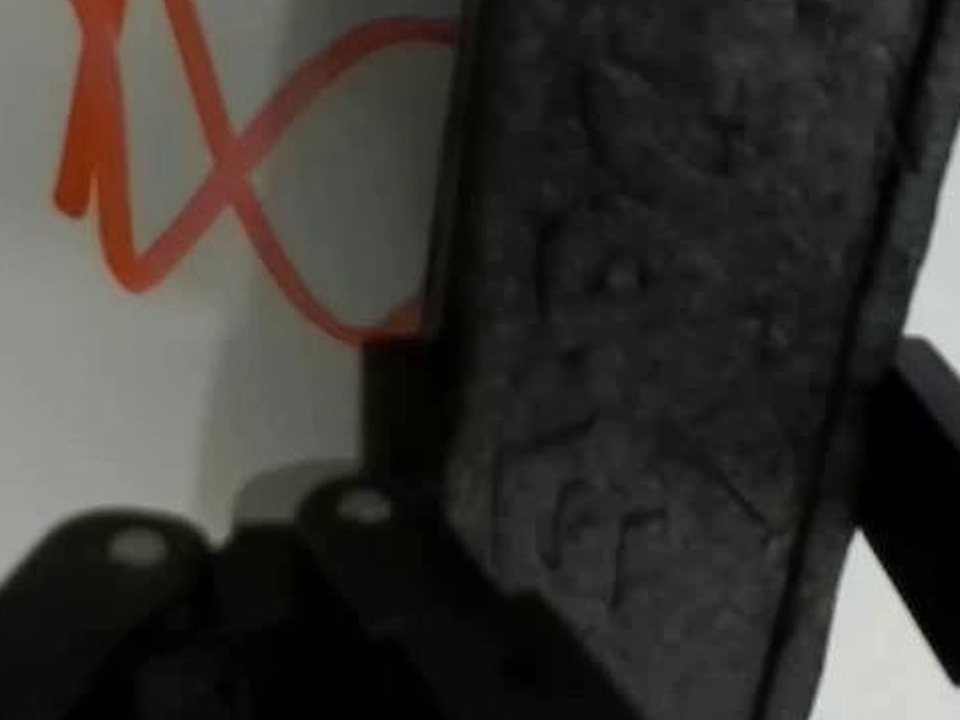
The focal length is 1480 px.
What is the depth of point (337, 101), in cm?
19.8
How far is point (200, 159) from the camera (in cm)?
20.2
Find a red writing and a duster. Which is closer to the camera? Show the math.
Red writing: at (234, 171), depth ≈ 20.3 cm
Duster: at (713, 139), depth ≈ 15.2 cm
Comparison: 15.2 < 20.3
Closer: duster
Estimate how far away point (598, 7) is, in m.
0.15
